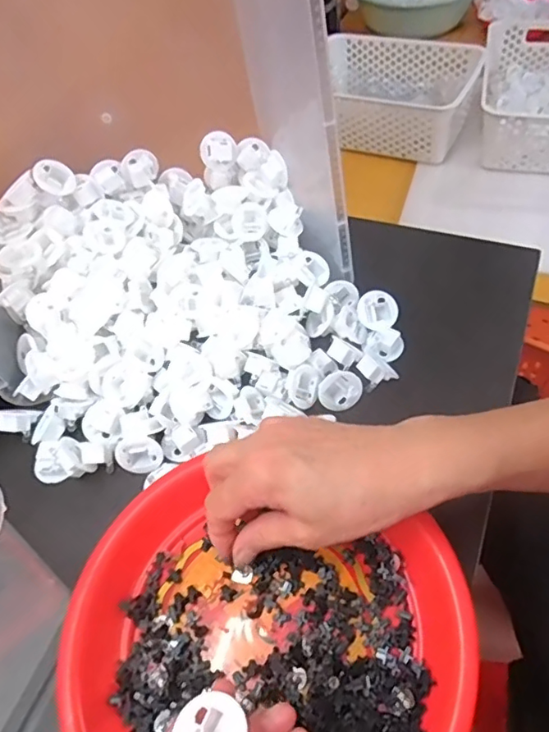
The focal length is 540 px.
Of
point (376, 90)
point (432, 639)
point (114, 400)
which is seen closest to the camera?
point (432, 639)

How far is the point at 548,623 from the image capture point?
0.473m

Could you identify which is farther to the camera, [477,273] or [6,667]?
[477,273]

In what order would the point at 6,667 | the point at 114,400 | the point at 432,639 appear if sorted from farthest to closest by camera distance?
the point at 114,400
the point at 6,667
the point at 432,639

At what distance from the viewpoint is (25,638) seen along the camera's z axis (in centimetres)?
34.4

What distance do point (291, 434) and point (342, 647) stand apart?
13.1 cm

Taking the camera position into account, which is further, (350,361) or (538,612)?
(538,612)

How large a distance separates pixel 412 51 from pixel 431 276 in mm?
744

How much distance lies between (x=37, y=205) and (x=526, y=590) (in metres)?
0.552

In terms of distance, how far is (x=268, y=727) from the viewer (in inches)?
9.51

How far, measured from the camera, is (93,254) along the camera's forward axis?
0.462 m

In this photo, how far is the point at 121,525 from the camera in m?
0.366

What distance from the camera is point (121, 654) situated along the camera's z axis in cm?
33.0

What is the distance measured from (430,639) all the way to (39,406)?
334 mm

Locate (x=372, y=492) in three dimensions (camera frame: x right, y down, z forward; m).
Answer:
(0.049, 0.064, 0.271)

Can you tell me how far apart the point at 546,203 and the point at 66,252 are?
0.823 m

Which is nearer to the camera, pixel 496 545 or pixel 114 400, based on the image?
pixel 114 400

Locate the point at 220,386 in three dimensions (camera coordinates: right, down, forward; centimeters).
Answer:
(-4.1, 1.6, 41.3)

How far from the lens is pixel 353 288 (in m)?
0.452

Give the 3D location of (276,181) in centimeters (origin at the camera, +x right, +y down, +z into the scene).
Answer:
(0.3, -16.7, 49.5)

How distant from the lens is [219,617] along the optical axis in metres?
0.335

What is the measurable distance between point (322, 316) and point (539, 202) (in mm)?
693

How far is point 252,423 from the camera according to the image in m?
0.399
